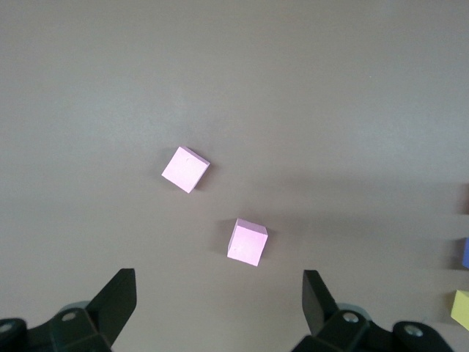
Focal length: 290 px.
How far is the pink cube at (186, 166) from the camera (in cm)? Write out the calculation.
Physical size ≈ 6.7 cm
Edges: (175, 184), (195, 154)
Apparent size = √((195 - 175)² + (184 - 154)²) = 36 px
Distance = focal length × physical size / apparent size = 290 × 6.7 / 36 = 54.0 cm
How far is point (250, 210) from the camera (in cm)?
58.2
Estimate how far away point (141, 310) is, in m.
0.607
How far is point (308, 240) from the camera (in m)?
0.588
